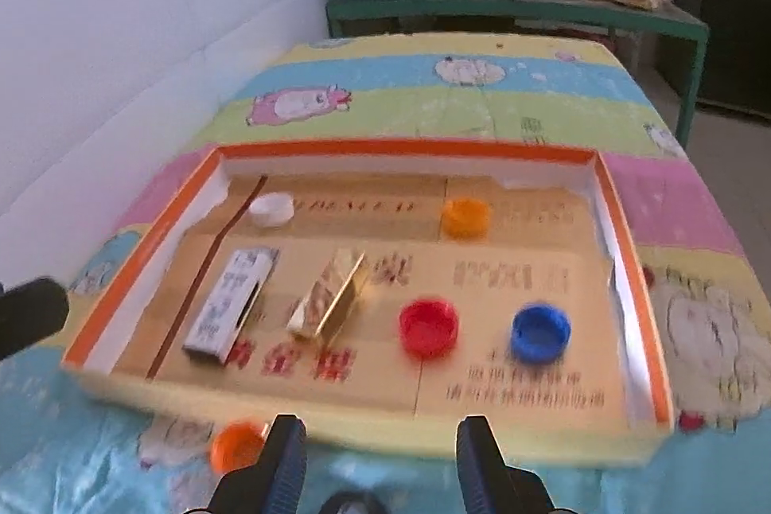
If a loop walks image rows from top to bottom, which of the orange cap near [466, 218] or the red cap near [426, 321] does it hit first?
(A) the orange cap (B) the red cap
A
Where would you grab the shallow orange-rimmed cardboard tray near [559, 243], its right or left side, to pull it out toward the nearest side edge of the image?
(A) left (B) right
B
Taking x to grow rightward, would the offset dx = x_centre - x_object for the shallow orange-rimmed cardboard tray near [559, 243] be positive or negative?
(A) negative (B) positive
A
